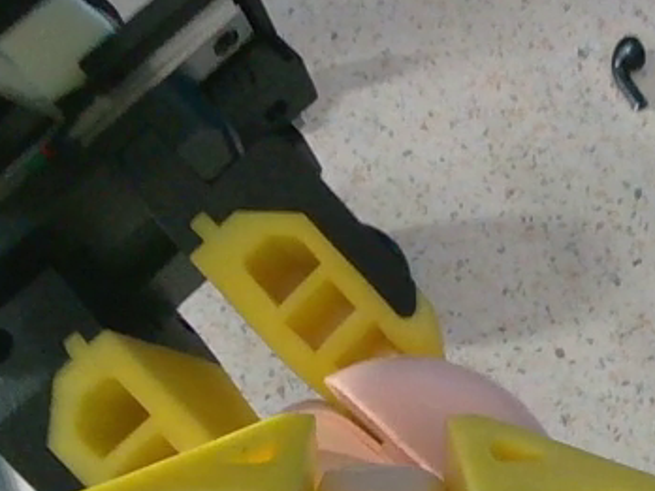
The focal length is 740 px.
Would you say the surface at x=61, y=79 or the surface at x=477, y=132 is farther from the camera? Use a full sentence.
Of the surface at x=61, y=79 and the surface at x=477, y=132, the more distant from the viewpoint is the surface at x=477, y=132.

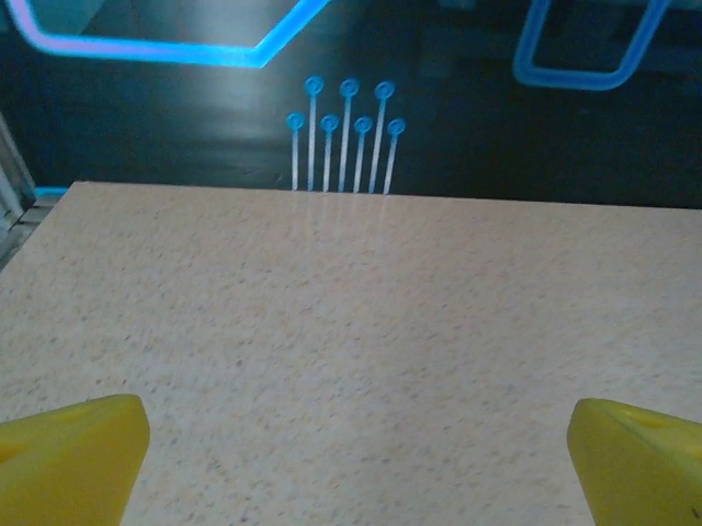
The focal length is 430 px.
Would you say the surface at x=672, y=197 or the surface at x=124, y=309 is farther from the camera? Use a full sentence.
Of the surface at x=672, y=197 and the surface at x=124, y=309, the more distant from the viewpoint is the surface at x=672, y=197.

